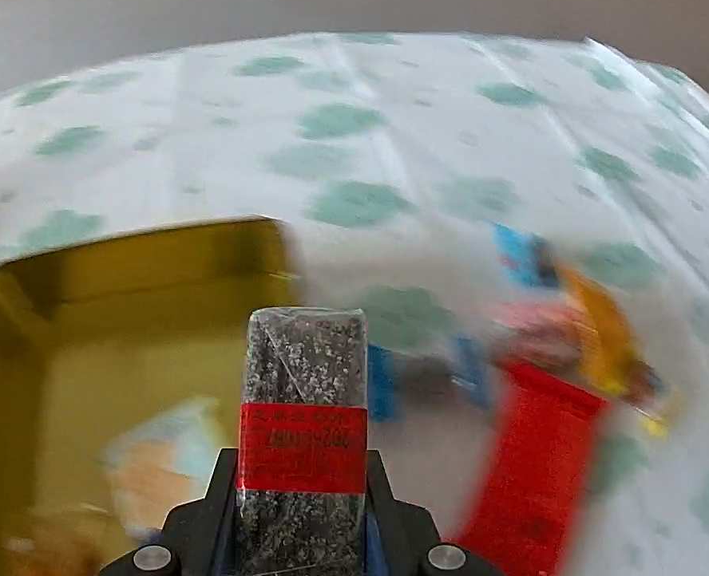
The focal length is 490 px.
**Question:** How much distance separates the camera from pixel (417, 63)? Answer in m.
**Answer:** 0.459 meters

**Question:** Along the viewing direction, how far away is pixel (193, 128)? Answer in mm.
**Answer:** 374 millimeters

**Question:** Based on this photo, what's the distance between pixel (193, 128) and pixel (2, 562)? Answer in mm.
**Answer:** 339 millimeters

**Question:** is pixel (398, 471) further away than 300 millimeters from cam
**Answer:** No

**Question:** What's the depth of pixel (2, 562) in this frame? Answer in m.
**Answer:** 0.170 meters

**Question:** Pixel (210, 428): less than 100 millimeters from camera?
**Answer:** No

